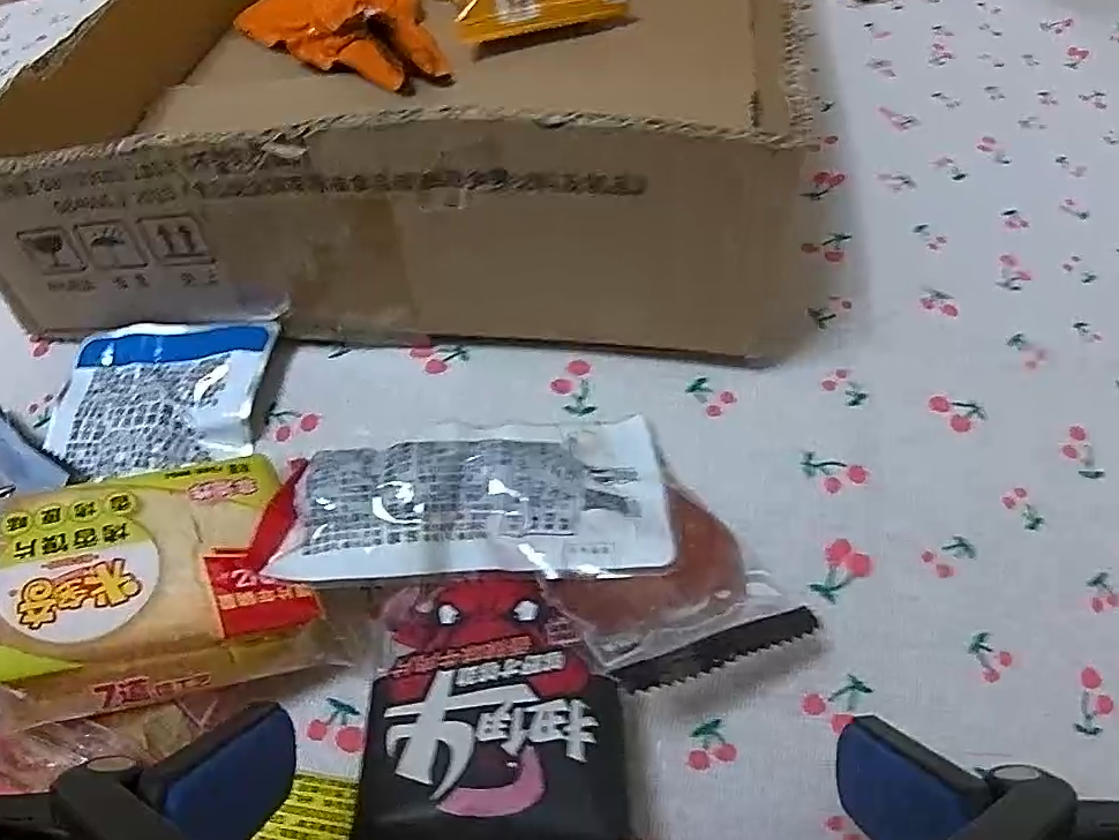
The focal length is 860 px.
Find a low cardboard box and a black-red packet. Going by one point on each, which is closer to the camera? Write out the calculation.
Low cardboard box: pixel (413, 235), depth ≈ 20.4 cm
Black-red packet: pixel (500, 766), depth ≈ 15.8 cm
Comparison: 15.8 < 20.4
Closer: black-red packet
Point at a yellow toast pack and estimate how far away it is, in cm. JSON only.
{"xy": [125, 582], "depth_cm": 16.6}
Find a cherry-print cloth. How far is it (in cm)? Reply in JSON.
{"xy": [1059, 420], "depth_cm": 22.3}
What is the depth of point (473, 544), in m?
0.190
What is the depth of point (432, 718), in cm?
16.6
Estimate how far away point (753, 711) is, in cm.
18.6
